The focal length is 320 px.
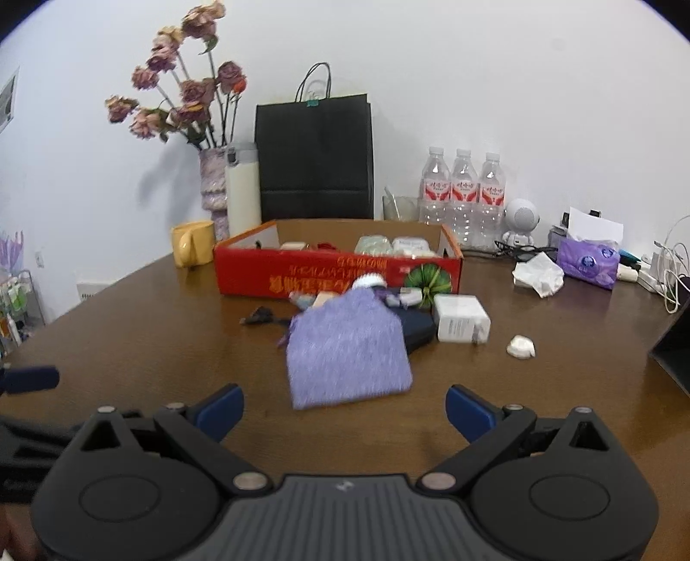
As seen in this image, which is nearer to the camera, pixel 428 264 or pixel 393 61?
pixel 428 264

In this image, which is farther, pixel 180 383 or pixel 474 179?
pixel 474 179

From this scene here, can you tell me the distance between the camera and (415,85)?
0.58m

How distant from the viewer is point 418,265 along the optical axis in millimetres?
364

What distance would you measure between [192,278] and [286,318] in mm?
258

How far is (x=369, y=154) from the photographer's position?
58.1 centimetres

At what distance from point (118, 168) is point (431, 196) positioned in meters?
0.97

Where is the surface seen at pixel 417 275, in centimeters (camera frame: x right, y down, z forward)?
(8.1, -4.5, 37.0)

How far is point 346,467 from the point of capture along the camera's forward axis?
7.52 inches

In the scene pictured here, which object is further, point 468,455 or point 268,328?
point 268,328

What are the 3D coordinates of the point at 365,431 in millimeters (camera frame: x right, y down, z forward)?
(12, 85, 221)

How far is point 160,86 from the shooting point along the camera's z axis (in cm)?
63.8

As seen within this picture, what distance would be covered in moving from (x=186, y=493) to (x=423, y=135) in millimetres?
754

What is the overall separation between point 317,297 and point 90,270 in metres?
1.15

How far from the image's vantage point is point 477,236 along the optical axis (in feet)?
2.24

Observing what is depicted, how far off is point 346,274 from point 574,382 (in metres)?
0.28

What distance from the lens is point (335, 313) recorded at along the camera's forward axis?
0.984 ft

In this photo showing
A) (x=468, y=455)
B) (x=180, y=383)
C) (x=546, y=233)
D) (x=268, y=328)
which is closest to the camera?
(x=468, y=455)

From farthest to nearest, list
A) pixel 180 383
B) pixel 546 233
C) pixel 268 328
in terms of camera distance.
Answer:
pixel 546 233
pixel 268 328
pixel 180 383

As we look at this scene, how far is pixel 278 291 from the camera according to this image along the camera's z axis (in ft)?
1.37

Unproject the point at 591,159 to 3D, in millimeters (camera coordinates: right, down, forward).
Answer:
(601, -381, 555)

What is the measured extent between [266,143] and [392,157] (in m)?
0.28

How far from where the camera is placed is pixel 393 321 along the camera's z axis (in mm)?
276
